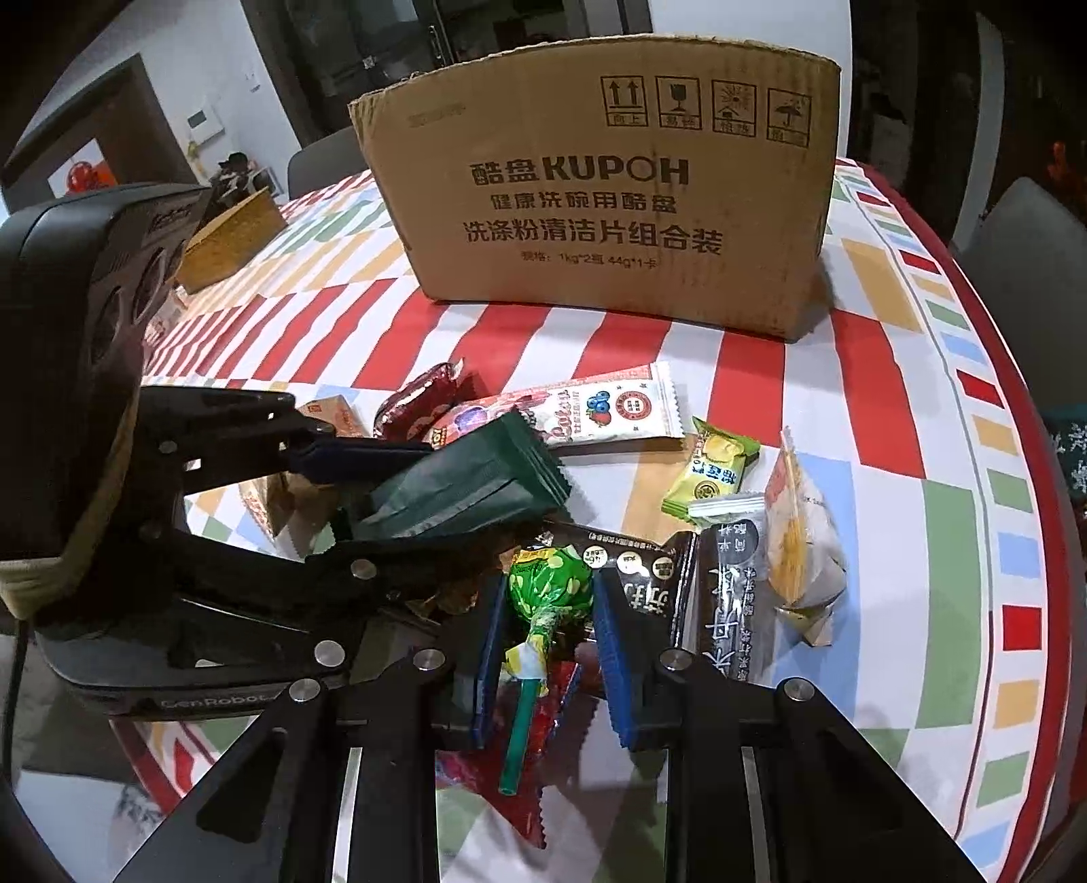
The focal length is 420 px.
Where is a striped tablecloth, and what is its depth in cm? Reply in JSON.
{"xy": [883, 380], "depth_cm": 16.7}
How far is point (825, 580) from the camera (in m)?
0.09
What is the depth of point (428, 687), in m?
0.07
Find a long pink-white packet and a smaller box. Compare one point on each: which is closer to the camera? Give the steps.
Long pink-white packet: pixel (598, 407), depth ~ 16.9 cm
Smaller box: pixel (230, 238), depth ~ 44.8 cm
Depths: 16.9 < 44.8
Closer to the camera: long pink-white packet
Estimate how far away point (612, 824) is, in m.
0.10
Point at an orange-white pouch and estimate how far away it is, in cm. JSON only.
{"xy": [802, 536], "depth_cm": 9.4}
